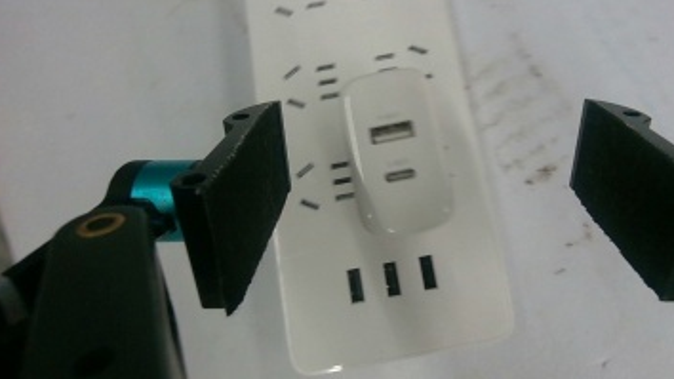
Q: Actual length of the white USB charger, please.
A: 6.7 cm
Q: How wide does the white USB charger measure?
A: 3.4 cm
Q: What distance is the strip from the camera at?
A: 17.6 cm
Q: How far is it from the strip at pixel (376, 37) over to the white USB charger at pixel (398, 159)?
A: 5.3 cm
